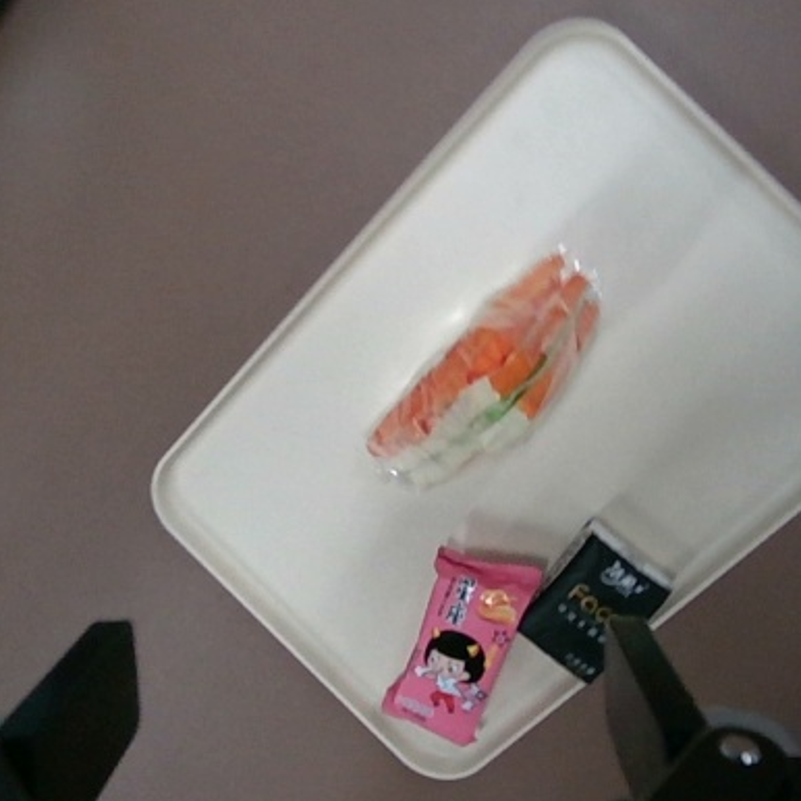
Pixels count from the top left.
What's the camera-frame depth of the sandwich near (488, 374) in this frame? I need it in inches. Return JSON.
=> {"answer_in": 14}
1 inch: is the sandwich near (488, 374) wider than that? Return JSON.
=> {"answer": true}
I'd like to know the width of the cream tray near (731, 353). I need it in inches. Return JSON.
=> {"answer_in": 11}
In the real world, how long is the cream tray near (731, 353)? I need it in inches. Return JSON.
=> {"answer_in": 15}
